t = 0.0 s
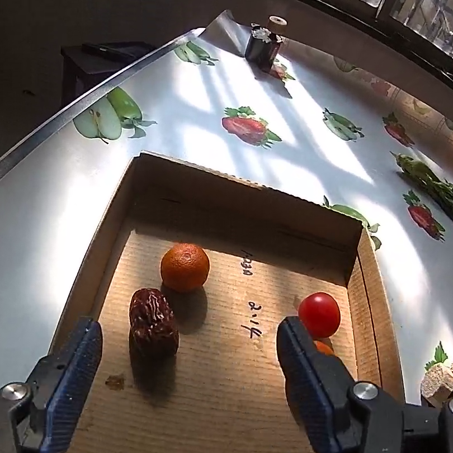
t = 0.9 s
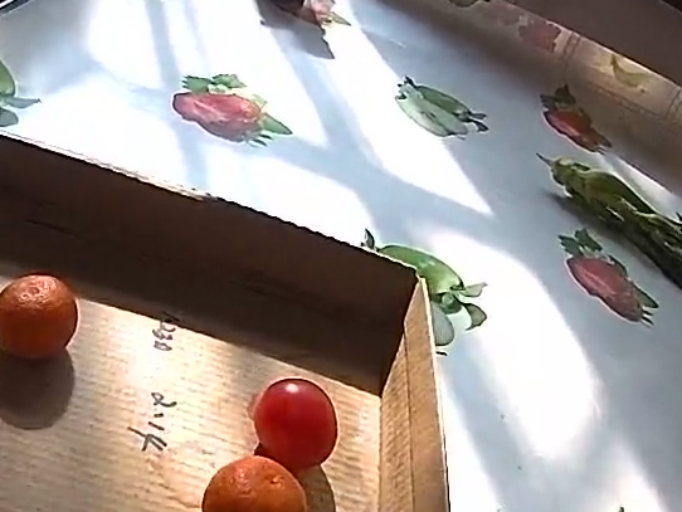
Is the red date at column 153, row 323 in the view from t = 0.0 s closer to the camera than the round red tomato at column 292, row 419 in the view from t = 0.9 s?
Yes.
